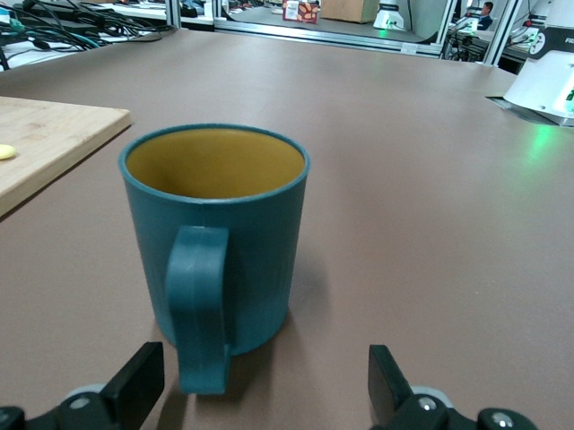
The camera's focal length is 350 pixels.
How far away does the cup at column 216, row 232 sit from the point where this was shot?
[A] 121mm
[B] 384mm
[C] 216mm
[A]
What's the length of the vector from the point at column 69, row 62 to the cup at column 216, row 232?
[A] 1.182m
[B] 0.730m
[B]
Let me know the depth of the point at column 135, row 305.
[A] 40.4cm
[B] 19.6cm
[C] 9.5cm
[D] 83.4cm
[B]
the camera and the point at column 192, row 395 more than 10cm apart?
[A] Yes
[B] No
[A]
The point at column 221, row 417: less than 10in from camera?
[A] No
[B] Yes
[B]
